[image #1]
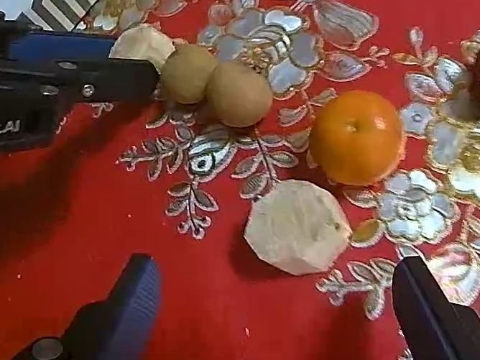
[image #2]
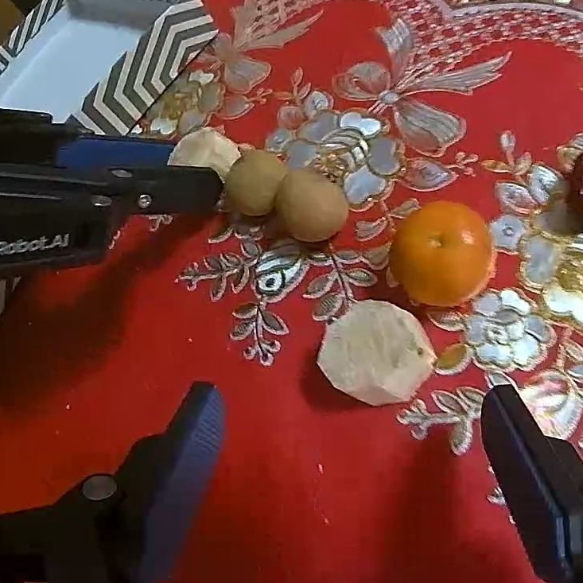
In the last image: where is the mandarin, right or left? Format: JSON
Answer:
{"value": "right"}
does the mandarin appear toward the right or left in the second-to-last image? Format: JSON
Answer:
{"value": "right"}
